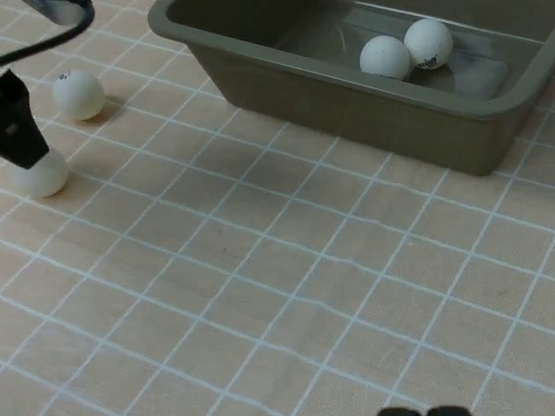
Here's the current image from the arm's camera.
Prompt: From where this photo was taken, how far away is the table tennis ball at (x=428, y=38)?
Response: I'd estimate 63.6 cm.

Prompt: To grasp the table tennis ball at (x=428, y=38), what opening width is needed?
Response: I'd estimate 3.7 cm.

